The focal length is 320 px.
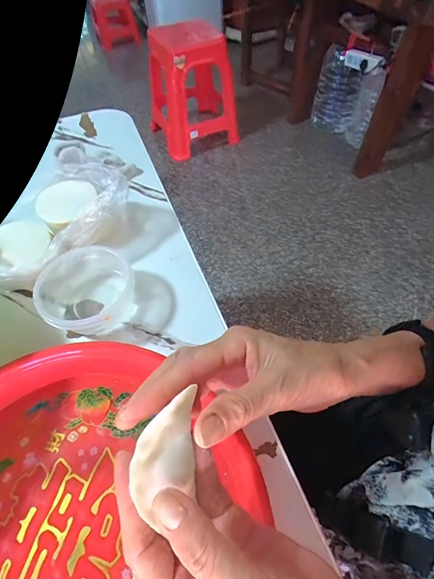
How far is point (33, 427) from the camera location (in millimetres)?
300

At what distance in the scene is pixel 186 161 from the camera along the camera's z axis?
58.78 inches

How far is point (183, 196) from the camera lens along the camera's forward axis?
1390 millimetres

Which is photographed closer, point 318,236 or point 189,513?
point 189,513

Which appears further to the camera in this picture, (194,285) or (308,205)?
(308,205)

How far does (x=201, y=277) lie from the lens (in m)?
0.39

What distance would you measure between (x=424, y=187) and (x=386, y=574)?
1.31 metres

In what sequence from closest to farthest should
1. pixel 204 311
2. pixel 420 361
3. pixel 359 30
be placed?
1. pixel 420 361
2. pixel 204 311
3. pixel 359 30

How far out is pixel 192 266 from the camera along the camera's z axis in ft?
1.31

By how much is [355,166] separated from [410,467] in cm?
119.7

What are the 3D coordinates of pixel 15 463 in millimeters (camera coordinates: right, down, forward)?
(-179, 155, 285)

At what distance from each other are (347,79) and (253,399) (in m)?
1.33

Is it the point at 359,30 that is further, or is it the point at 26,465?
the point at 359,30

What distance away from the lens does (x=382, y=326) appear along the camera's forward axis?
1.02 meters

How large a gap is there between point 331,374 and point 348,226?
1121 mm

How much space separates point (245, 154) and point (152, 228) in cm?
112.9

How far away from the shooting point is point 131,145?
0.54 meters

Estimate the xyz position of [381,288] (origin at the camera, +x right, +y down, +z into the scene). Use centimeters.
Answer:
(55.8, -0.3, 108.6)

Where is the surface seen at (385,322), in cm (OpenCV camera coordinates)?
(54.0, 10.4, 102.3)

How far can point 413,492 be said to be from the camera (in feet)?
0.90

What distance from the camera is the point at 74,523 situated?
260mm

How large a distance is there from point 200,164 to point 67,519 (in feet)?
4.72

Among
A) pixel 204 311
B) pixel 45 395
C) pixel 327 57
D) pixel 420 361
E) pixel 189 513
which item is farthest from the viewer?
pixel 327 57
